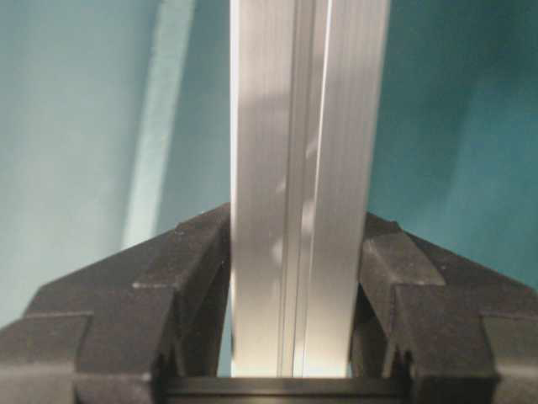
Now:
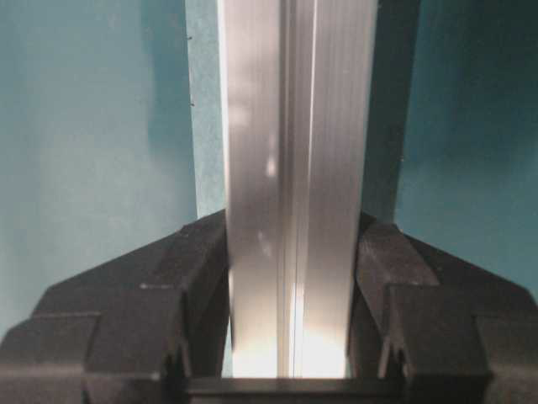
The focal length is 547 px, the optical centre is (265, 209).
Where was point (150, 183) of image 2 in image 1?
[107, 96]
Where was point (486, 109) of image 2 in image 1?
hidden
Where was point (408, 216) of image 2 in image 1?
hidden
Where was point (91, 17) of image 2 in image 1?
out of view
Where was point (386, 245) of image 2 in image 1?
on the gripper
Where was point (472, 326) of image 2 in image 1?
on the gripper
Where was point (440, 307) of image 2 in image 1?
on the gripper
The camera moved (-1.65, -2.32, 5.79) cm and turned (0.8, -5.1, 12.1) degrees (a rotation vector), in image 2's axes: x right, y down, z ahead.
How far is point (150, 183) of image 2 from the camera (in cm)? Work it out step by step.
Match in image 1: (107, 96)
Lens distortion: small
Without the rotation = (107, 96) rotated by (-0.8, 5.1, -12.1) degrees = (140, 136)
Disparity in y = 136 - 183 = -47 px
Pixels from centre = 136 - 209 = -73 px
Depth = (focal length * move down - pixels from centre * move ahead) / disparity = (547 * (-2.32) - (-73) * 5.79) / (-47) = (-1269.04 - (-422.67)) / (-47) = -846.37 / (-47) = 18.0 cm
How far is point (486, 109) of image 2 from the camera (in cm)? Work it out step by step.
Match in image 1: hidden, so can't triangulate
Depth by eye: about 16.9 cm
